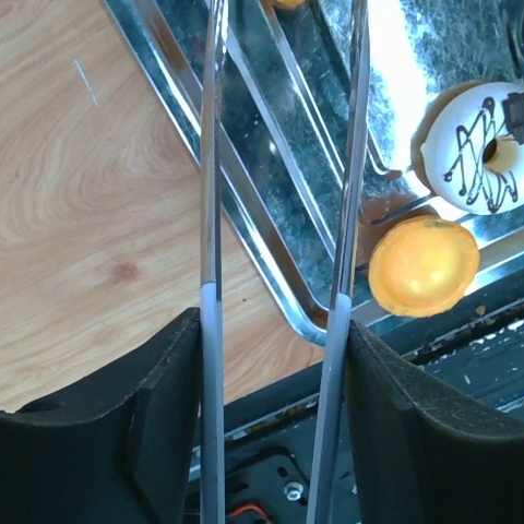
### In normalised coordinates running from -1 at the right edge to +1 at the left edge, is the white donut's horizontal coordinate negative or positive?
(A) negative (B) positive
A

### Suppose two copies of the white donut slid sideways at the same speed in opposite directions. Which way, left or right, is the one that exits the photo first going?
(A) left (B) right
B

